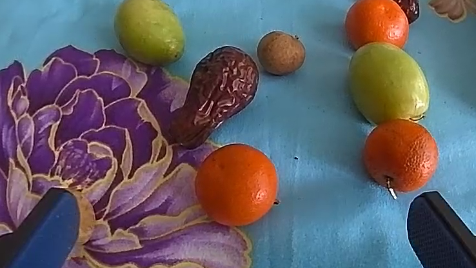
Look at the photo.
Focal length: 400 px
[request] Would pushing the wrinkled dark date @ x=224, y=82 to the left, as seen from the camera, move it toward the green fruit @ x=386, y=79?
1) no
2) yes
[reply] 1)
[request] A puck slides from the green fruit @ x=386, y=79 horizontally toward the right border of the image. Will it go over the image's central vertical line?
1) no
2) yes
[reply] 1)
